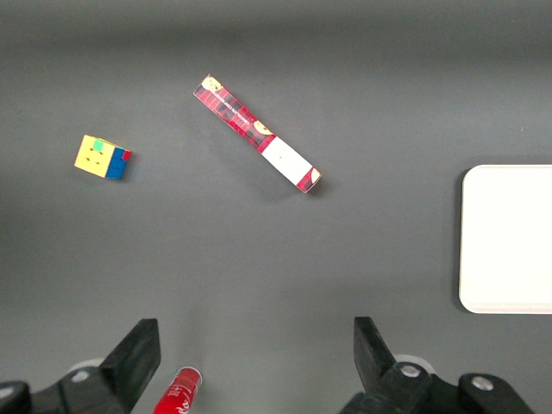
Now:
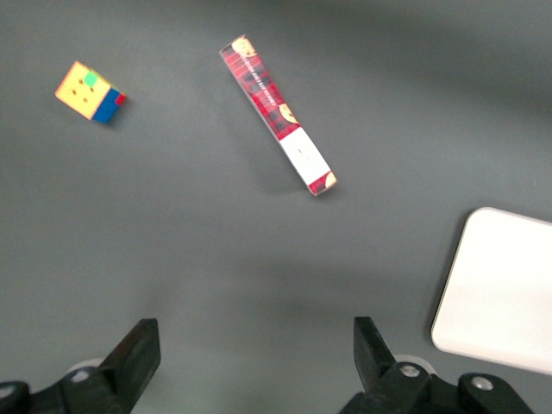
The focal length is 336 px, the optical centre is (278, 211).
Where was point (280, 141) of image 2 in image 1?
[262, 154]
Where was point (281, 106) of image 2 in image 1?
[255, 123]
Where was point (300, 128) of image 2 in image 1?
[276, 138]
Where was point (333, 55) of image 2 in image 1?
[295, 68]
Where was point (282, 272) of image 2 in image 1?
[300, 272]
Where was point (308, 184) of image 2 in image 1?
[296, 184]
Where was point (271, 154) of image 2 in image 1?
[262, 168]
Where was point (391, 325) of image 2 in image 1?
[417, 300]
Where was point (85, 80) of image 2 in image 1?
[94, 147]
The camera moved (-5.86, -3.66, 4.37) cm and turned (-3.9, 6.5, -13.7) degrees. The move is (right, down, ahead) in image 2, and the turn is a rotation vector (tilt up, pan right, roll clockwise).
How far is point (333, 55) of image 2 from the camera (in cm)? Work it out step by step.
Same point in image 1: (295, 68)
Lens distortion: small
With the camera's turn undone = (295, 68) rotated by (3.9, -6.5, 13.7) degrees = (294, 45)
Parallax in x = 294 − 333 = -39 px
Pixels from centre = 294 − 278 = 16 px
Depth = (focal length × move right − pixels from centre × move ahead) ÷ parallax = (336 × (-5.86) − 16 × 4.37) ÷ (-39) = (-1968.96 − 69.92) ÷ (-39) = -2038.88 ÷ (-39) = 52.3 cm
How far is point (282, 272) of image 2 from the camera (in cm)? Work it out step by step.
Same point in image 1: (300, 272)
Lens distortion: small
With the camera's turn undone = (300, 272) rotated by (3.9, -6.5, 13.7) degrees = (250, 248)
Parallax in x = 250 − 282 = -32 px
Pixels from centre = 250 − 278 = -28 px
Depth = (focal length × move right − pixels from centre × move ahead) ÷ parallax = (336 × (-5.86) − (-28) × 4.37) ÷ (-32) = (-1968.96 − (-122.36)) ÷ (-32) = -1846.6 ÷ (-32) = 57.7 cm
